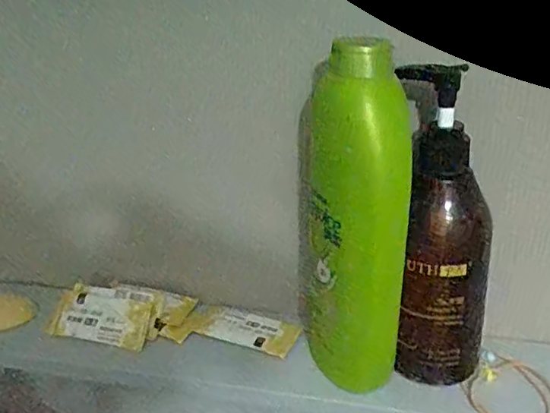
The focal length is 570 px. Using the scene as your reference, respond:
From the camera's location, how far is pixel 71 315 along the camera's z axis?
41.7cm

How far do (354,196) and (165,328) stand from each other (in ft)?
0.61

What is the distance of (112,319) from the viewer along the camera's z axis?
1.349ft

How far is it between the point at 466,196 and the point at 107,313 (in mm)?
259

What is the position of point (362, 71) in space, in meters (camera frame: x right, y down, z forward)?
(0.044, -0.067, 0.285)

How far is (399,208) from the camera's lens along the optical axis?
29.9cm

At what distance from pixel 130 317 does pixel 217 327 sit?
0.06 m

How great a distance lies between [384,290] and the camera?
1.027 ft

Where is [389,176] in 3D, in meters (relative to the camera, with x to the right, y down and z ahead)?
(0.058, -0.015, 0.293)

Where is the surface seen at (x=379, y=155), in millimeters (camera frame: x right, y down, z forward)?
(53, -26, 289)

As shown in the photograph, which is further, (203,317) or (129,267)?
(129,267)

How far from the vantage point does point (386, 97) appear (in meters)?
0.29

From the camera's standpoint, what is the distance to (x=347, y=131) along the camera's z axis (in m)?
0.29

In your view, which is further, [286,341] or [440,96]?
[286,341]

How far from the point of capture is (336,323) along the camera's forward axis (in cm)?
34.0

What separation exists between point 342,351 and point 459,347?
69mm

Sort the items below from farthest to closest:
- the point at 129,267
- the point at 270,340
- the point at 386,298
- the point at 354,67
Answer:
the point at 129,267 → the point at 270,340 → the point at 386,298 → the point at 354,67

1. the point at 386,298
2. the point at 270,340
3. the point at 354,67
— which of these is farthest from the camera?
the point at 270,340

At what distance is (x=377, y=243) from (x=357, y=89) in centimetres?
8.0

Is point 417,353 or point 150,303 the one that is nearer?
point 417,353

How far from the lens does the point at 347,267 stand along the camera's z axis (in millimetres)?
315

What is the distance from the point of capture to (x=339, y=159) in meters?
0.30

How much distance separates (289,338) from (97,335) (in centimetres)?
13.7
